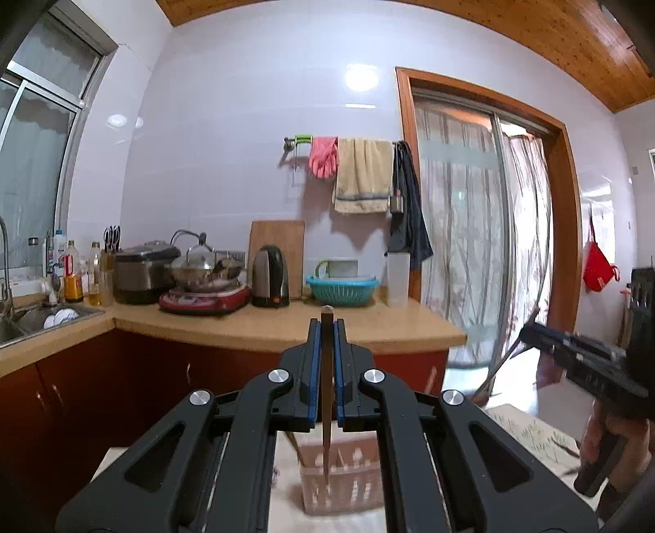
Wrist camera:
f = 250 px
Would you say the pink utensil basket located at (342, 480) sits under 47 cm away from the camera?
yes

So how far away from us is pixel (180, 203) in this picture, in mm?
I'd say 1167 mm.

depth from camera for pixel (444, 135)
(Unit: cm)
Approximately 135.0 cm.

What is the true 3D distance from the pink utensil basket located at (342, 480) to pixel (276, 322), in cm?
~55.4 cm

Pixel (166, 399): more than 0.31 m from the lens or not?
yes

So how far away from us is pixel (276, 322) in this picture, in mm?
I'd say 755 mm.

